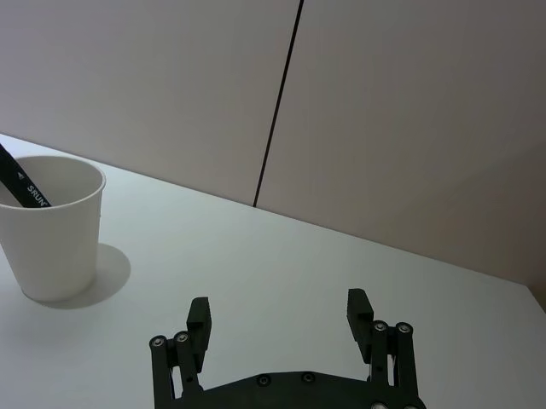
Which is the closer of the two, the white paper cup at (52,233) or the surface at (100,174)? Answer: The white paper cup at (52,233) sits closer.
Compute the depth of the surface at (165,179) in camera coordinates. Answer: Around 52.4 cm.
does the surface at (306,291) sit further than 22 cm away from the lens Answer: yep
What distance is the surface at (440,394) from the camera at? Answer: That's 32.4 cm.
